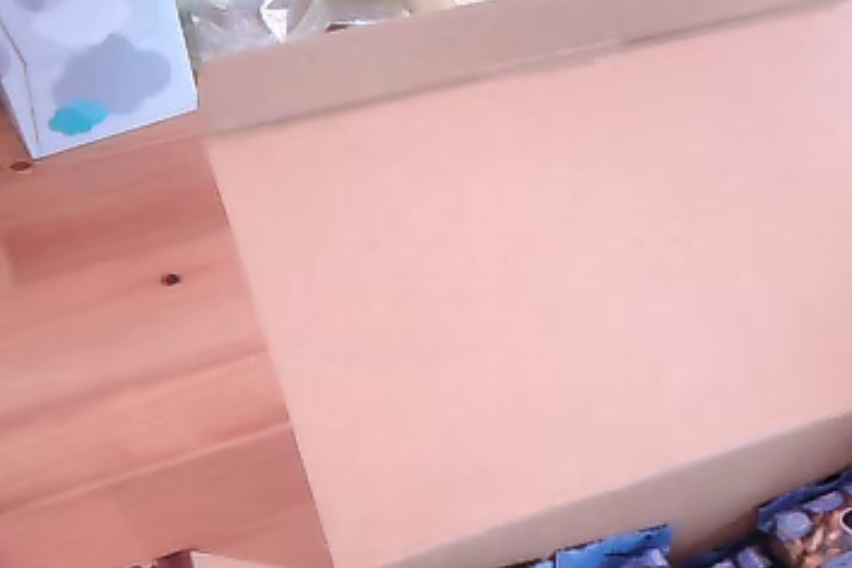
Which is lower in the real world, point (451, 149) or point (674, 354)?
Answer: point (674, 354)
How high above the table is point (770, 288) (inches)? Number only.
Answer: 4.6
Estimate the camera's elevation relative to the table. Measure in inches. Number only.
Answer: 13.9
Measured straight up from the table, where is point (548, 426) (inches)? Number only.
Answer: 4.2
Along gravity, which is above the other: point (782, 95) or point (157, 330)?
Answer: point (782, 95)
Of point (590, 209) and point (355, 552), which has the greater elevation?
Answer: point (590, 209)
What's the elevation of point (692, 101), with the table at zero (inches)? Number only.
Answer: 6.0
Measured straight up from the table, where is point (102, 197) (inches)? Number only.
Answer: 0.0
